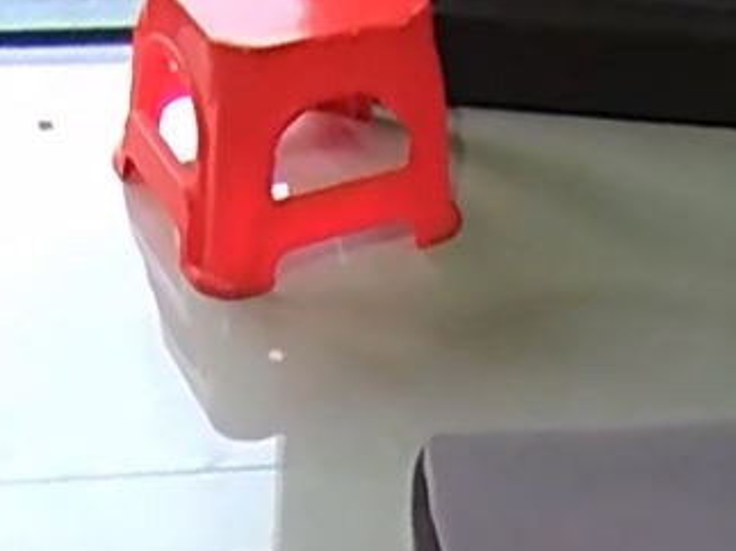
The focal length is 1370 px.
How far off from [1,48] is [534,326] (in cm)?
85.1

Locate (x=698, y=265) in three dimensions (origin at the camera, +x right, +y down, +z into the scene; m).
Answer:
(0.427, -0.013, 1.787)

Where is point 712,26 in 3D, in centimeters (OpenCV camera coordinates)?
(39.4, -28.6, 158.9)

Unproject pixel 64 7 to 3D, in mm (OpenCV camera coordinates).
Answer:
(-443, -391, 1987)

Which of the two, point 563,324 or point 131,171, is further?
point 131,171

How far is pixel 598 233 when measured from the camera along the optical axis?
70.32 inches

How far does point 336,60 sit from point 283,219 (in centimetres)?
17.9

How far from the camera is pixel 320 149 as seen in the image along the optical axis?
1655mm

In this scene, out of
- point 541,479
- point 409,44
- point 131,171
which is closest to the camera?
point 541,479

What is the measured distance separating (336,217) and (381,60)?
6.96 inches

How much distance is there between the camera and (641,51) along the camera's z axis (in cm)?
161.7

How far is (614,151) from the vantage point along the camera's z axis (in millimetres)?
1722

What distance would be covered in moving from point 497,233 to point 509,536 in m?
1.271

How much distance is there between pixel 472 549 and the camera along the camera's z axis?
0.519 metres

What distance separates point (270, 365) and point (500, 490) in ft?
3.644

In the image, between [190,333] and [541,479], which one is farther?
[190,333]

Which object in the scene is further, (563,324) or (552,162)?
(552,162)

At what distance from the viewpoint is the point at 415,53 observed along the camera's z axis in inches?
54.68

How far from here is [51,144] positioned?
5.642ft

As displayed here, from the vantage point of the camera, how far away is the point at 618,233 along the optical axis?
1.786m

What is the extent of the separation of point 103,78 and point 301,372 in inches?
17.43

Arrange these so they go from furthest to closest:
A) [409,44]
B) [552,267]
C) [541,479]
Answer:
1. [552,267]
2. [409,44]
3. [541,479]

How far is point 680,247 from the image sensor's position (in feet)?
5.850
